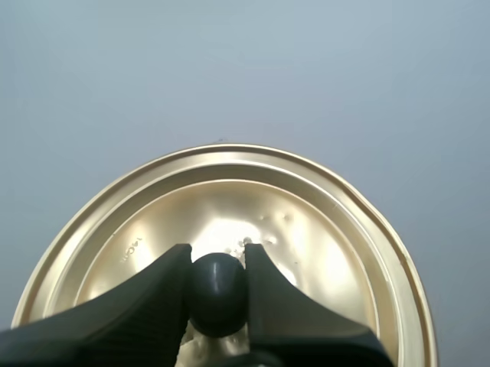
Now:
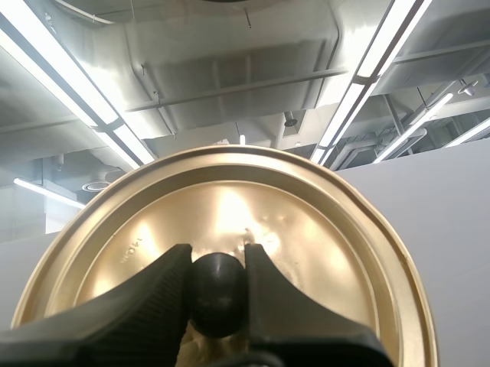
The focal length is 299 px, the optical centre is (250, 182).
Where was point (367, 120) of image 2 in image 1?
out of view
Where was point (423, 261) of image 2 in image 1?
[417, 60]
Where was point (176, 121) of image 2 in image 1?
out of view
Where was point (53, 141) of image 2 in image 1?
out of view
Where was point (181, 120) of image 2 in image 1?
out of view
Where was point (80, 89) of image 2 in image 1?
out of view
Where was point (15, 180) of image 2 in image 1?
out of view
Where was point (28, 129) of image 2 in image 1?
out of view
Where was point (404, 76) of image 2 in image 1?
out of view
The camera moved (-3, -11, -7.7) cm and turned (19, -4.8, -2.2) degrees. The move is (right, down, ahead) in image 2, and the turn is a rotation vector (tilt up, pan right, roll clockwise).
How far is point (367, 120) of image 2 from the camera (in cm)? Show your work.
Same point in image 1: out of view, so can't triangulate
Depth ~ 396.9 cm
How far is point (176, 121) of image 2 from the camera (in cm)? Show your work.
Same point in image 1: out of view, so can't triangulate
Depth ~ 255.9 cm
